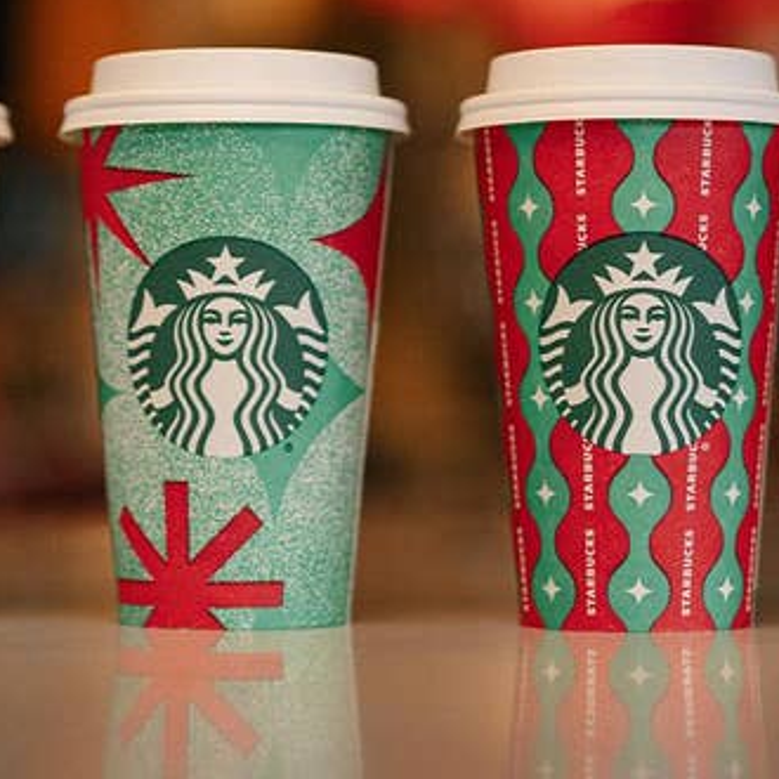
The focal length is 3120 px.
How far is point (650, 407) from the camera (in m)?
0.812
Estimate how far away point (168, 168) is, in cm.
83.0
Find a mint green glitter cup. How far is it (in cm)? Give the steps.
Location: (232, 324)
Opposite edges: (232, 50), (232, 626)
Span in pixels = 626 - 50 = 576 px
Real span ~ 15.3 cm
Depth = focal length * real span / span in pixels = 3120 * 15.3 / 576 = 82.9 cm
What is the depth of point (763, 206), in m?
0.829
